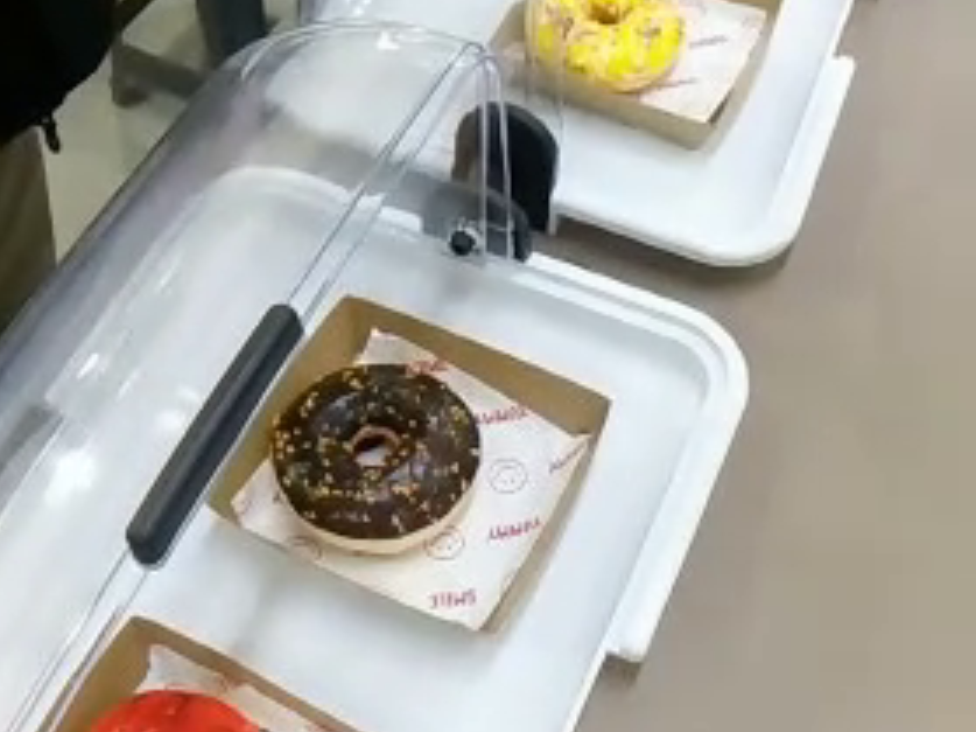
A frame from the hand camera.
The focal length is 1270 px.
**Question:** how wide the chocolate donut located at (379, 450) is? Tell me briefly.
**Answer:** roughly 0.091 meters

